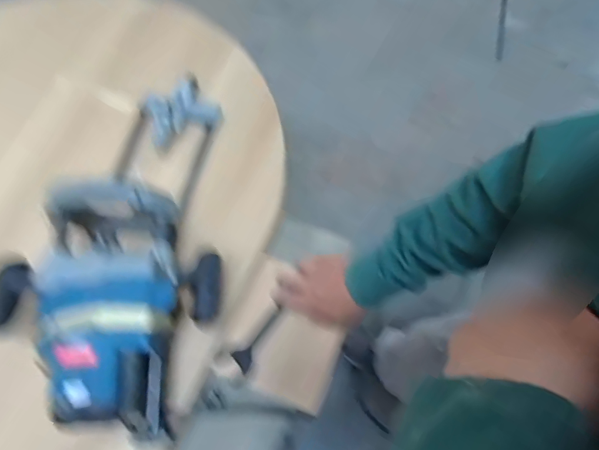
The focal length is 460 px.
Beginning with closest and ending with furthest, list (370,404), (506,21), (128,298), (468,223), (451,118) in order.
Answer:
(468,223) → (128,298) → (370,404) → (451,118) → (506,21)

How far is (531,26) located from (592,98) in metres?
0.40

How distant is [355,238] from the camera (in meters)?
1.76

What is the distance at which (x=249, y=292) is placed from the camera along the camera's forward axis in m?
0.67

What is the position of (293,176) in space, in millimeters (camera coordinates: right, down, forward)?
(-21, -186, 1756)

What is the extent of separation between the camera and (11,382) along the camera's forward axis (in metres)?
0.51

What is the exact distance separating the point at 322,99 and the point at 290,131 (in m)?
0.17

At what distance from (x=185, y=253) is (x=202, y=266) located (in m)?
0.09

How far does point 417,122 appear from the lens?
1.72m

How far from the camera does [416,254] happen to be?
1.604ft

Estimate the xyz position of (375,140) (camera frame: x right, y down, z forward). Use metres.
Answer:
(0.292, -0.323, 1.751)

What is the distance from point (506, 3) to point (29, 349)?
2.07m

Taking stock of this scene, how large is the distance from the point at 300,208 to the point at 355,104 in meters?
0.44

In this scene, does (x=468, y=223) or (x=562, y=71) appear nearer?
(x=468, y=223)

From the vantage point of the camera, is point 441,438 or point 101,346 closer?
point 441,438

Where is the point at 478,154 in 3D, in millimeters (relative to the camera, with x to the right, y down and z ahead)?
(669, -263, 1704)

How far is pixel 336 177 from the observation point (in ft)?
5.80

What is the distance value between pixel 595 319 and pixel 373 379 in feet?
3.90

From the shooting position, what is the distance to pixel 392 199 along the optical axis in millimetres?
1758

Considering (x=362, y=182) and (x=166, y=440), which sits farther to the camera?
(x=362, y=182)

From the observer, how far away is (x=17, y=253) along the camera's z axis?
0.59 m

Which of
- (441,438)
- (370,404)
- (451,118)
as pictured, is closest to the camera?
(441,438)

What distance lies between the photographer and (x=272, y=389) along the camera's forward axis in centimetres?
62.3
